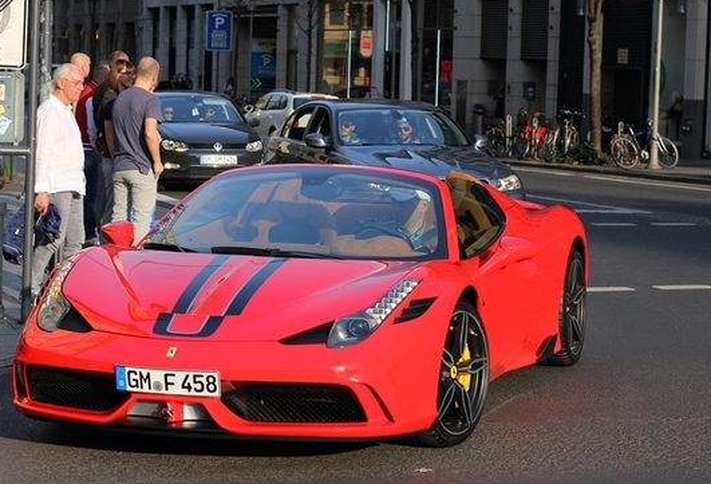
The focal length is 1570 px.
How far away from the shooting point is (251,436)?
6.26 meters

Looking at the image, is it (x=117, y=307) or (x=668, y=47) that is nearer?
(x=117, y=307)

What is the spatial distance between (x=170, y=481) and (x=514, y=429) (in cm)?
187

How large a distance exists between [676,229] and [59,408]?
1328 cm

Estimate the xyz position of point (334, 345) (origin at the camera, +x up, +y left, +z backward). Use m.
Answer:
(-0.41, 0.09, -6.32)

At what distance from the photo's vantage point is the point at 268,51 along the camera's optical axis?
211 ft

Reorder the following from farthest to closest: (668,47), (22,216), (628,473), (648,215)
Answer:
(668,47)
(648,215)
(22,216)
(628,473)

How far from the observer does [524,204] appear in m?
9.45

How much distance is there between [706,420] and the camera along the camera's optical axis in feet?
25.1

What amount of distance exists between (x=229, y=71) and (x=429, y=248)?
6071 centimetres

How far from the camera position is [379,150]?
1706cm

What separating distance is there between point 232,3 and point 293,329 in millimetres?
61549

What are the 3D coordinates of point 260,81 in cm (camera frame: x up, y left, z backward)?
(654, 387, -6404)

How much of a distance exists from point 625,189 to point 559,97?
17331 mm

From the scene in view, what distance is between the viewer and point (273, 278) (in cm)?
677

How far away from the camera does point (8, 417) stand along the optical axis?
7.50 meters

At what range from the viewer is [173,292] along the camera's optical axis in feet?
21.9

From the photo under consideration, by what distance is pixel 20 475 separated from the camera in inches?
246

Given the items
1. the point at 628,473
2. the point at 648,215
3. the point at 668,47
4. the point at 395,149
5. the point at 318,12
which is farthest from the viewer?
the point at 318,12

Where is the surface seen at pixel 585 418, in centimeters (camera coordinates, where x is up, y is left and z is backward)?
(-86, -112, -765)

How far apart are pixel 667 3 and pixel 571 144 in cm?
531

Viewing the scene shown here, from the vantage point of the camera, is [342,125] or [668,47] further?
[668,47]

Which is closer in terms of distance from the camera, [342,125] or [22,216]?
[22,216]
